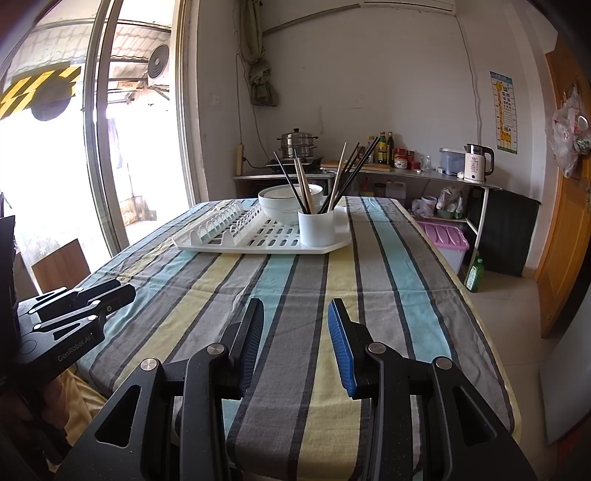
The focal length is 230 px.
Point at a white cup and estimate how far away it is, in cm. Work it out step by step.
Position in the image: (317, 228)
Edges: (299, 229), (334, 226)
Span in the image = √((334 - 299)² + (229 - 226)²) = 35 px
Real span ≈ 6.4 cm
Depth = focal length × real span / span in the image = 230 × 6.4 / 35 = 42.1 cm
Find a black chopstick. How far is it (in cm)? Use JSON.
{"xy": [304, 212], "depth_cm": 41.8}
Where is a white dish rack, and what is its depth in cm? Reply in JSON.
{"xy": [239, 239], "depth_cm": 45.5}
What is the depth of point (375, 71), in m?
1.27
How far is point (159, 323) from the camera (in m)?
0.25
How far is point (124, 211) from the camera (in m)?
2.97
